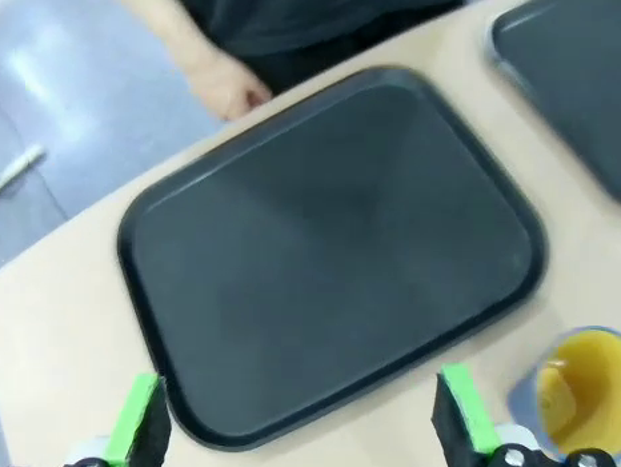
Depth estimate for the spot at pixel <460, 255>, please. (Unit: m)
0.382 meters

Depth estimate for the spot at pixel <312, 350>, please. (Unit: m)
0.378 meters

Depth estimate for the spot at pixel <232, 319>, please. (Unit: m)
0.401 meters

